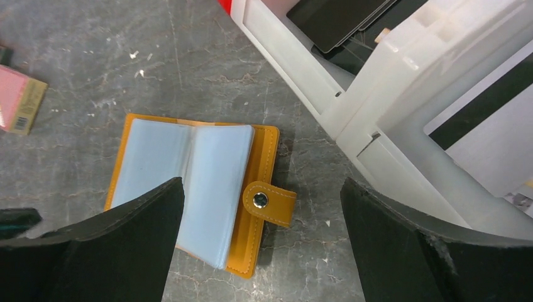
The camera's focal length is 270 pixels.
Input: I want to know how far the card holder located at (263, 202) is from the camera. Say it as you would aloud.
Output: seven inches
